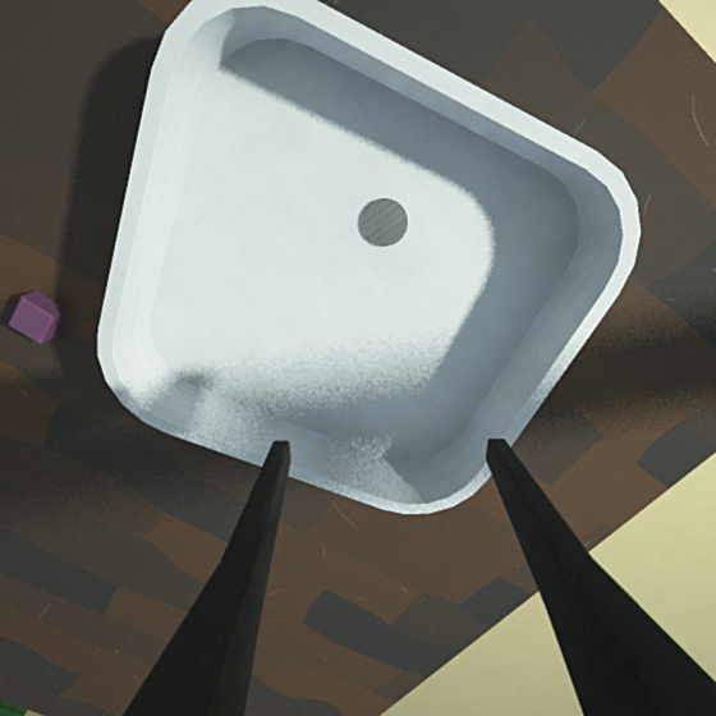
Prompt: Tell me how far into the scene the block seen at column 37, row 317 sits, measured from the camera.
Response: 0.218 m

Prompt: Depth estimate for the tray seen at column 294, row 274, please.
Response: 0.219 m

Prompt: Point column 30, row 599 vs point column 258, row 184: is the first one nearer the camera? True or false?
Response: false

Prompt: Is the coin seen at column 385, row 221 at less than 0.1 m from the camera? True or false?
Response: false

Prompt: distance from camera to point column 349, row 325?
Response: 0.229 m

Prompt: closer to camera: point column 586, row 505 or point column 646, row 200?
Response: point column 646, row 200

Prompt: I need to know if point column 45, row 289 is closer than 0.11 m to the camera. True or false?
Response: false

